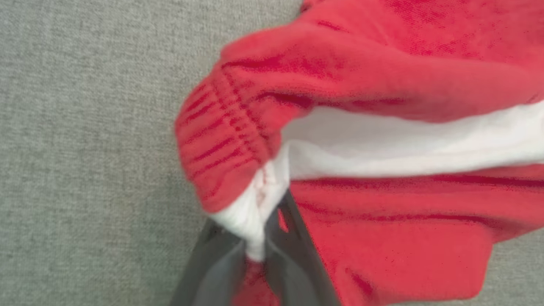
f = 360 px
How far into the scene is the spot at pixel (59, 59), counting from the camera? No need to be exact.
12 centimeters

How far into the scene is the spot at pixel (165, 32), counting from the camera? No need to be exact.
14 centimeters

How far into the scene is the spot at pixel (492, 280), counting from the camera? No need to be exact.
16 centimeters

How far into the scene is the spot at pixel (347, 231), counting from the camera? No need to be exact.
13 centimeters

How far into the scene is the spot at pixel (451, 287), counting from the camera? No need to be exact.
14 centimeters

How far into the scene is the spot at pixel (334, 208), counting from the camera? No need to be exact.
13 centimeters

